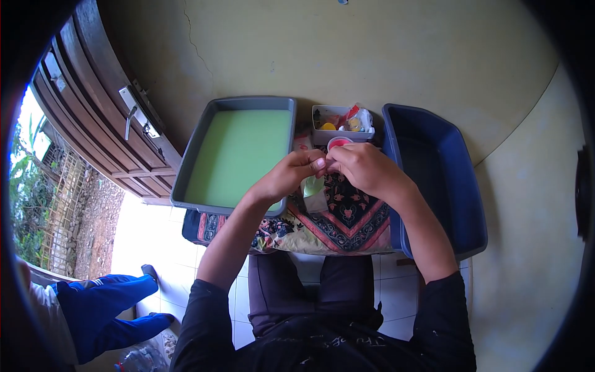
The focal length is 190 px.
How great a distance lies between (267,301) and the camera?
1.705ft

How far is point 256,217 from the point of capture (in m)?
0.318

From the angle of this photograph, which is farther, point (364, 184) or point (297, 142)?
point (297, 142)

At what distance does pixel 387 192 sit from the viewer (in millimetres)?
251

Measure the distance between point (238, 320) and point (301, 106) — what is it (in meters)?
1.171

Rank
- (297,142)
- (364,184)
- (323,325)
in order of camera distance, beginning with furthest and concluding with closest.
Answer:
(297,142), (323,325), (364,184)

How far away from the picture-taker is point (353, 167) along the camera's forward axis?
25.0 cm

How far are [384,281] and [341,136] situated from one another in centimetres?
102.2

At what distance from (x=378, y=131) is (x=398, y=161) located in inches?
8.97

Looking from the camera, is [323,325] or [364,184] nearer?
[364,184]

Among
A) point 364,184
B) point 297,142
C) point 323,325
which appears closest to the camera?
point 364,184

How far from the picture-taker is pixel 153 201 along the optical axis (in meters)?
1.129

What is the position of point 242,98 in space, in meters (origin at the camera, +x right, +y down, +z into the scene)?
(-0.190, -0.313, 0.549)

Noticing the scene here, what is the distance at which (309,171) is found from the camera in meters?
0.294

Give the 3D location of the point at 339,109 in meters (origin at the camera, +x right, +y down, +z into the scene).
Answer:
(0.137, -0.288, 0.603)

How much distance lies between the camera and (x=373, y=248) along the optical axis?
500 millimetres

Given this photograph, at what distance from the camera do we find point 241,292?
0.993 metres

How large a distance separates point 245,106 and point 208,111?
128 mm

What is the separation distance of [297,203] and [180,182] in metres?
0.330

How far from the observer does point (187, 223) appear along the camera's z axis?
501 millimetres

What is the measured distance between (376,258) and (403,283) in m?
0.323

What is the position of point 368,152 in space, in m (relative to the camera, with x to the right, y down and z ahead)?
(0.093, -0.056, 0.244)
